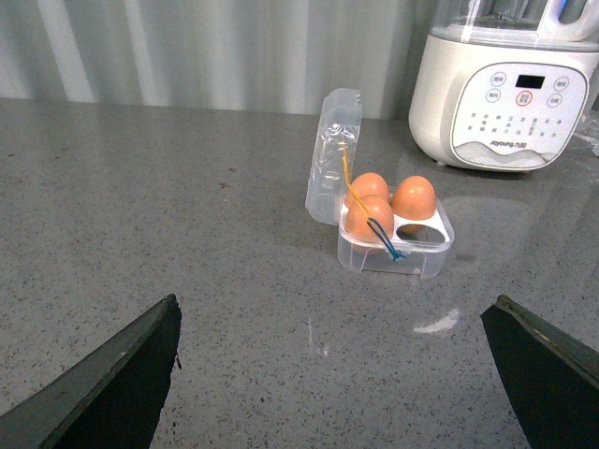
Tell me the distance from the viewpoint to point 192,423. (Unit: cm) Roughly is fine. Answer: 21
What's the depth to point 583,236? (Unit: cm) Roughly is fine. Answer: 40
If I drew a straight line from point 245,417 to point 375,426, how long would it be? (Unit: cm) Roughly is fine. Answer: 8
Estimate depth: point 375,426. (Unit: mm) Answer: 214
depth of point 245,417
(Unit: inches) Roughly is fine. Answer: 8
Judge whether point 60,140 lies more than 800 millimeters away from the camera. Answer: No
